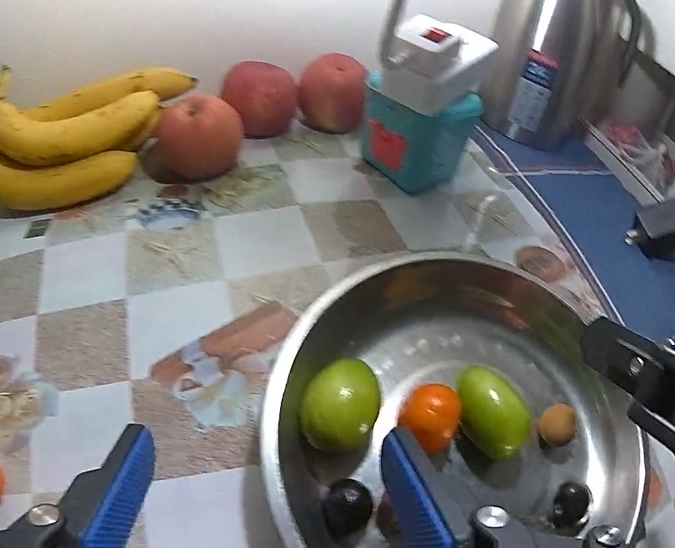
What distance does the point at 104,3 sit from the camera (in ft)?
1.03

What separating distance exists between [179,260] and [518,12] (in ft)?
1.44

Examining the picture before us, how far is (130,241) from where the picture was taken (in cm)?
28.3

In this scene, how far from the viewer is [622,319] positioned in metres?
0.31

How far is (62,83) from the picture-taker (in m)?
0.35

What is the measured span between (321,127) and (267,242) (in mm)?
166

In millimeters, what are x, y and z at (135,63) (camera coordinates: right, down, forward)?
(-196, -225, 366)

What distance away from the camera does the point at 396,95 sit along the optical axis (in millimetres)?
291

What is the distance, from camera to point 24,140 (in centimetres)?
26.5

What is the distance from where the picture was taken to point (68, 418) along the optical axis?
19.6 cm

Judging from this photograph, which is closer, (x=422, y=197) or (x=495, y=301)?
(x=495, y=301)

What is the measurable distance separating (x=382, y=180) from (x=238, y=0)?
0.24 metres

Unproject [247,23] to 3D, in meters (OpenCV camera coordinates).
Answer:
(-0.081, -0.264, 0.383)

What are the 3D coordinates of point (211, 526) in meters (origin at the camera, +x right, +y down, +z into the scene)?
(-0.058, 0.124, 0.175)

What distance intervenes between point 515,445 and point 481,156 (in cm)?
31.2

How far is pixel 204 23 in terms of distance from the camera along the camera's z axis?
0.37 m

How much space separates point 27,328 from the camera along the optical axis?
0.23m

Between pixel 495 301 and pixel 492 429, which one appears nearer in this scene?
pixel 492 429

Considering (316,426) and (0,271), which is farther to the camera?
(0,271)

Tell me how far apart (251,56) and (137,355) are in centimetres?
33.6

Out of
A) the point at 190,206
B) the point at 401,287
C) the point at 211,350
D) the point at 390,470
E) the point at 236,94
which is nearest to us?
the point at 390,470

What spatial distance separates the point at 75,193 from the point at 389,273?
0.826 feet

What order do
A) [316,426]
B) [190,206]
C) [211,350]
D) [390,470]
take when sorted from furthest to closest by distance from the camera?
[190,206], [211,350], [316,426], [390,470]
